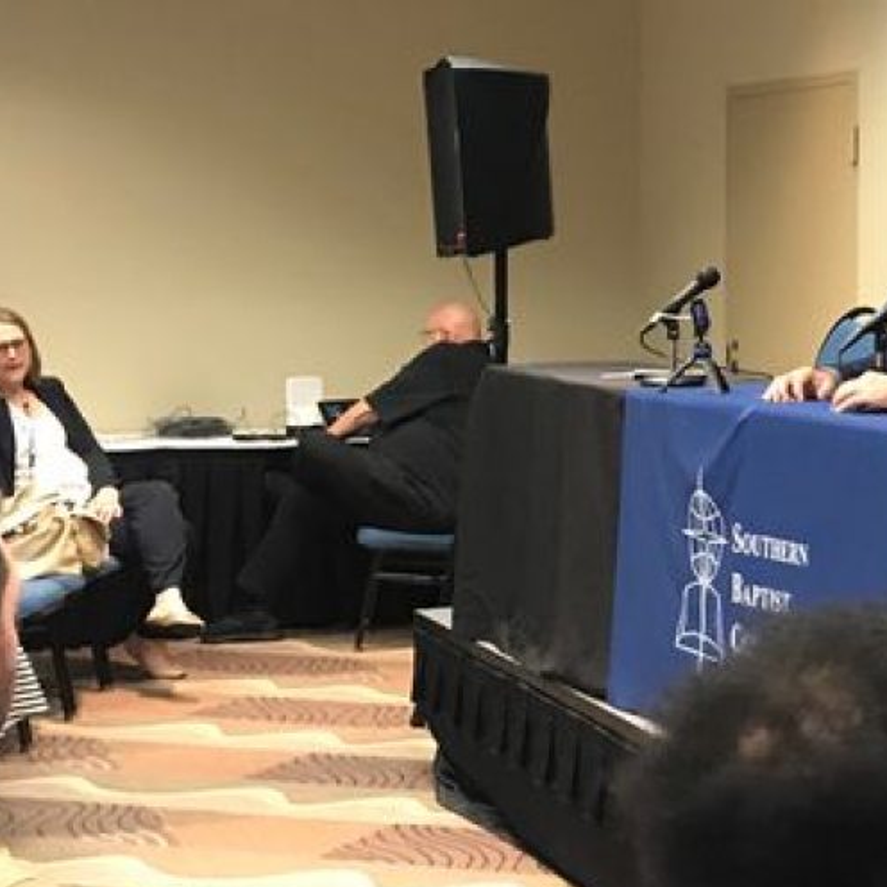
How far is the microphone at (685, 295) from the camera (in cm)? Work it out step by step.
Edges: (650, 324), (719, 266)
True size across the line of sight ≈ 19.7 cm
Apparent size = √((719 - 650)² + (324 - 266)²) = 90 px
Focal length ≈ 1900 px
Distance = focal length × true size / apparent size = 1900 × 19.7 / 90 = 415.9 cm
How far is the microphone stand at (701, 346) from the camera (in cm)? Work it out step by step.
Edges: (697, 297), (697, 384)
True size across the line of sight ≈ 18.9 cm
Apparent size = 384 - 297 = 87 px
Distance = focal length × true size / apparent size = 1900 × 18.9 / 87 = 412.8 cm
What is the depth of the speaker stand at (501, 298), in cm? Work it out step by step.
Edges: (500, 249), (500, 363)
True size across the line of sight ≈ 38.2 cm
Apparent size = 363 - 249 = 114 px
Distance = focal length × true size / apparent size = 1900 × 38.2 / 114 = 636.7 cm
